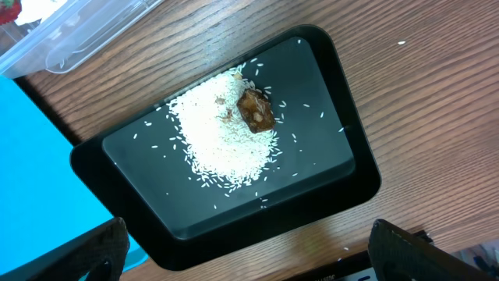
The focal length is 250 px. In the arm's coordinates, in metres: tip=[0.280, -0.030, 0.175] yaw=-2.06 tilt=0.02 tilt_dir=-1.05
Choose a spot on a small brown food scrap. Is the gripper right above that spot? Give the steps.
Small brown food scrap: at (253, 104)
Where the gripper would land: (246, 108)
Error right in the image ≈ 0.007 m
Error up in the image ≈ 0.004 m
Image right, in the arm's axes = (cos(yaw), sin(yaw)) = (cos(-2.06), sin(-2.06)) = (-0.470, -0.883)
Image up, in the arm's axes = (-sin(yaw), cos(yaw)) = (0.883, -0.470)
Move = error right · image right + error up · image up = 0.007 · (-0.470, -0.883) + 0.004 · (0.883, -0.470) = (0.000, -0.008) m
Goal = tip + move = (0.280, -0.030) + (0.000, -0.008) = (0.280, -0.038) m
Distance to move = √(0.000² + (-0.008)²) = 0.008 m
Lined up (within 0.02 m)? 0.008 < 0.02, so yes
